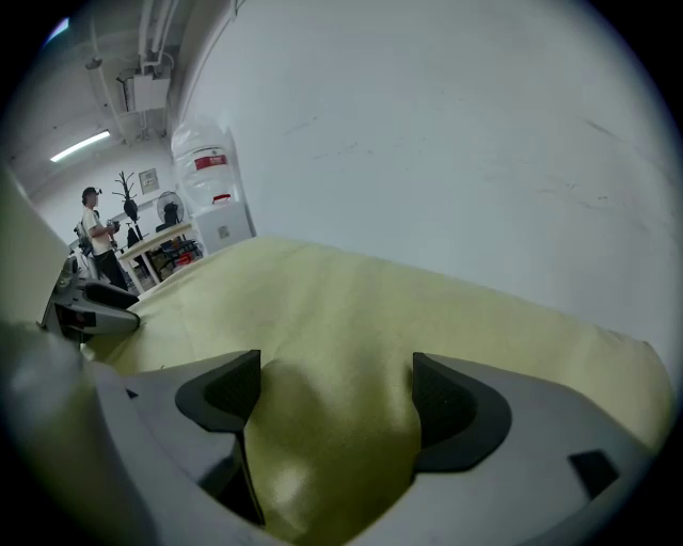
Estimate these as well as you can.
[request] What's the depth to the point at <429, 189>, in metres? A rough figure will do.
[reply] 0.29 m
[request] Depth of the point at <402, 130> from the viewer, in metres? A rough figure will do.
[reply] 0.26 m
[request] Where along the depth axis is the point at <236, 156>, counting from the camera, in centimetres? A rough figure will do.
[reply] 65 cm
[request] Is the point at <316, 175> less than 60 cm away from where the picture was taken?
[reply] yes
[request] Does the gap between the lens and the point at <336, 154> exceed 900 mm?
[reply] no
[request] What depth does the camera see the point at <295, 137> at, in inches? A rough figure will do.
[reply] 16 in
